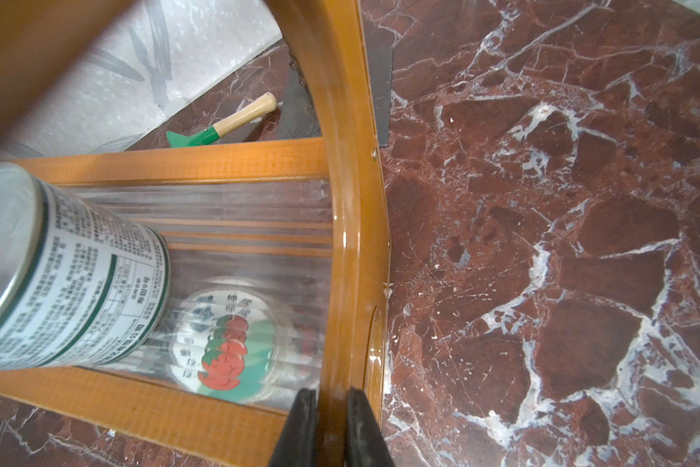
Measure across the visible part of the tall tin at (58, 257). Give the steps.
Physical size: about 6.9 cm
Edges: (58, 188), (58, 365)
Apparent size = 365 - 188 = 177 px
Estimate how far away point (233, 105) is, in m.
0.409
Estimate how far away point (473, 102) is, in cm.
31.0
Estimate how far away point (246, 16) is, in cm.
42.1
